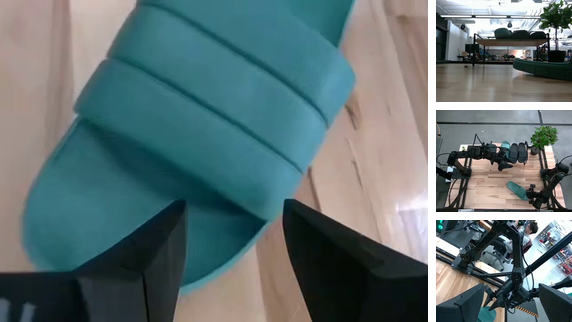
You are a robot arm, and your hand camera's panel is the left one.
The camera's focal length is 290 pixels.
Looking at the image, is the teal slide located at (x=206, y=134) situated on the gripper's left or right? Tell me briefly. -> Left!
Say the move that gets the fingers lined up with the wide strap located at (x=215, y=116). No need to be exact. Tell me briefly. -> 1 cm left and 3 cm up, then it's aligned.
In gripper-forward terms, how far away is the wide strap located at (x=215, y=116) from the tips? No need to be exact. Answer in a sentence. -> The wide strap located at (x=215, y=116) is 2 cm ahead.
